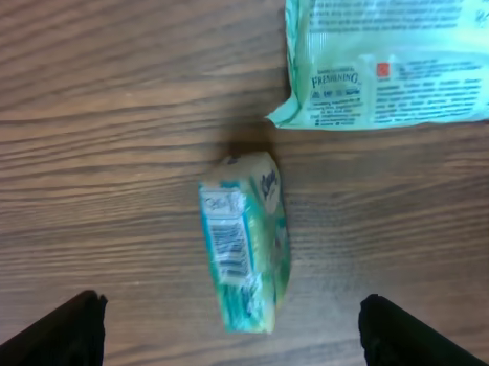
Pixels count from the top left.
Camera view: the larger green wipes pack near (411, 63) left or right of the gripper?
Right
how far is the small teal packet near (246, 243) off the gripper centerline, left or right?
Right: 2 mm
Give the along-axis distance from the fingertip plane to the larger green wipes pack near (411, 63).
Approx. 73 mm
